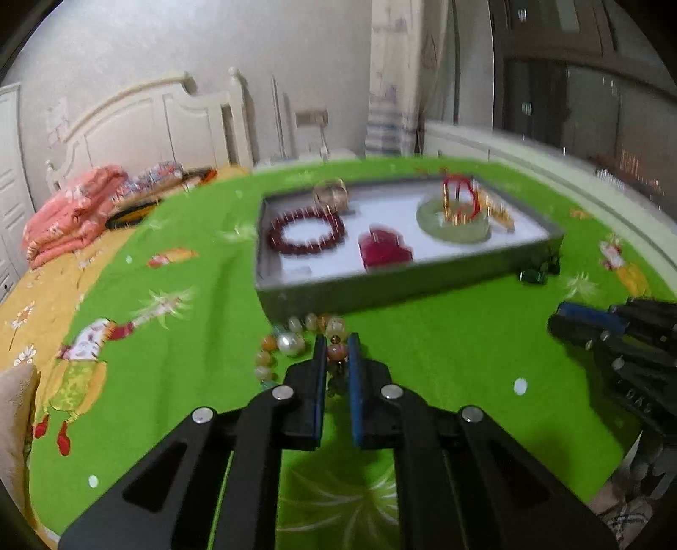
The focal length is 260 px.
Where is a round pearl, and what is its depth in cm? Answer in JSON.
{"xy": [292, 344], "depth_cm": 14.4}
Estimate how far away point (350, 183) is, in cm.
29.2
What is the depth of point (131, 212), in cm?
81.1
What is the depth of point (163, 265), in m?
0.233
